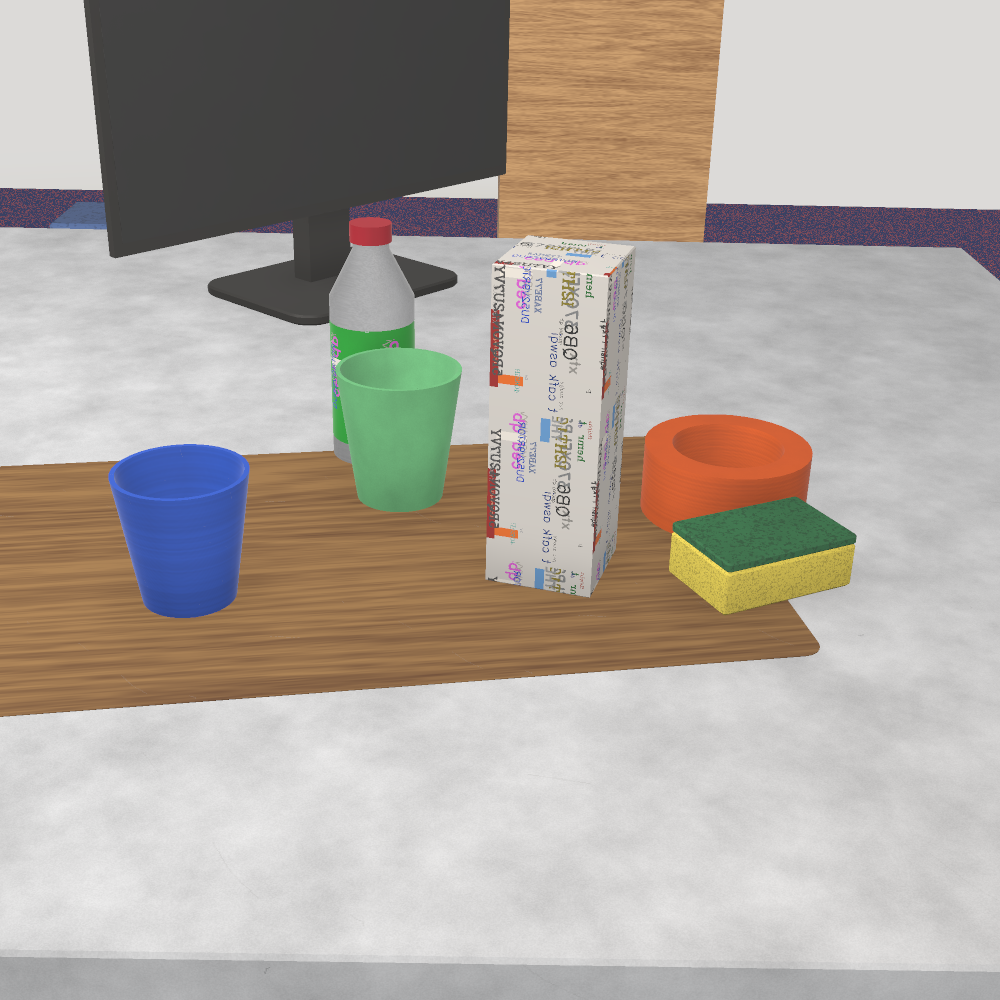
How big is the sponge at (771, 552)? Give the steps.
Physical span ≈ 11.4 cm
Endpoints: (673, 574), (856, 535)
Span in the image = √((856 − 673)² + (574 − 535)²) = 187 px
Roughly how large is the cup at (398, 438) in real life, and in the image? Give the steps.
Physical span ≈ 11.7 cm
Endpoints: (398, 348), (398, 511)
Span in the image = 511 − 348 = 163 px
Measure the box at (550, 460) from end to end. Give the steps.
Physical span ≈ 21.2 cm
Endpoints: (542, 589), (565, 239)
Span in the image = √((565 − 542)² + (589 − 239)²) = 351 px
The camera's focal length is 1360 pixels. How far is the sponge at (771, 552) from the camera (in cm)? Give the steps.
Distance from the camera = focal length × physical span ÷ span in the image = 1360 × 11.4 ÷ 187 = 82.9 cm
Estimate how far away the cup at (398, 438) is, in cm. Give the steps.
Distance from the camera = focal length × physical span ÷ span in the image = 1360 × 11.7 ÷ 163 = 97.6 cm
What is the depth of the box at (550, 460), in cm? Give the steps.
Distance from the camera = focal length × physical span ÷ span in the image = 1360 × 21.2 ÷ 351 = 82.1 cm
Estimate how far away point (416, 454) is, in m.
0.911
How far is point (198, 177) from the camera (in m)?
1.236
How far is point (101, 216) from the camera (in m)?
3.053
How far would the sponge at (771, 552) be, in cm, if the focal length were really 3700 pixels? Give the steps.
Distance from the camera = focal length × physical span ÷ span in the image = 3700 × 11.4 ÷ 187 = 225.6 cm
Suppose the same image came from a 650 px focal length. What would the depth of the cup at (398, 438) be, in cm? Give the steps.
Distance from the camera = focal length × physical span ÷ span in the image = 650 × 11.7 ÷ 163 = 46.7 cm
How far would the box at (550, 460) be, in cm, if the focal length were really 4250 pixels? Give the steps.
Distance from the camera = focal length × physical span ÷ span in the image = 4250 × 21.2 ÷ 351 = 256.7 cm
